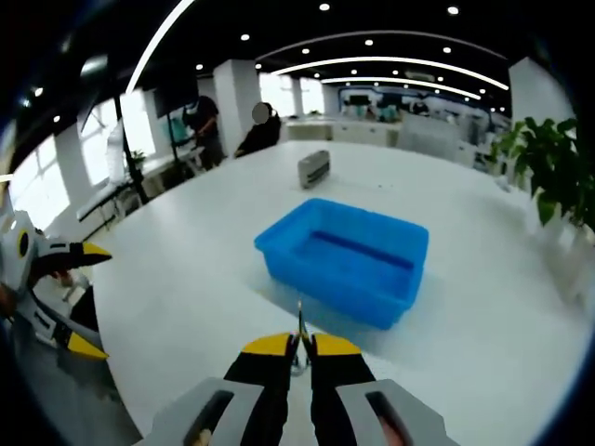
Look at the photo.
Input: Identify whichever of the point at (232, 84) and the container at (344, 256) lies farther from the camera.
Output: The point at (232, 84).
Input: does the camera sit more than 290 millimetres from the point at (329, 321)
Output: No.
Input: From the camera, how far is the point at (385, 95)? Measure in millimetres.
Output: Approximately 3782 millimetres.
Input: how far away is the point at (347, 257) from the container at (344, 256)
Measure in millimetres.
Output: Approximately 4 millimetres.
Input: Of the point at (159, 276) and the point at (363, 111), which one is farther from the camera?
Output: The point at (363, 111).
Input: The point at (347, 257) is how far from the camera? Measure in millimetres.
Output: Approximately 250 millimetres.
